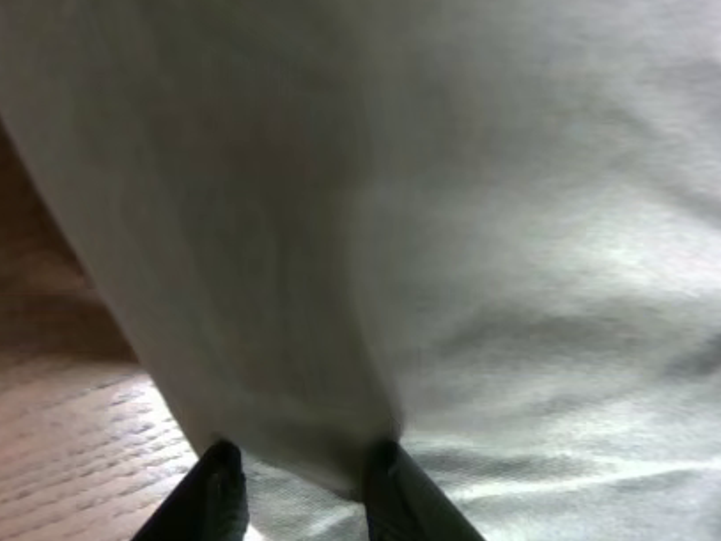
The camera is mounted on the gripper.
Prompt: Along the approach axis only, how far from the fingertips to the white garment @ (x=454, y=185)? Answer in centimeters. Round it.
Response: Roughly 3 cm ahead of the tips.

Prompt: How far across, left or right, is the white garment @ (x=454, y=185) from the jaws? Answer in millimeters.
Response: Around 27 mm right.

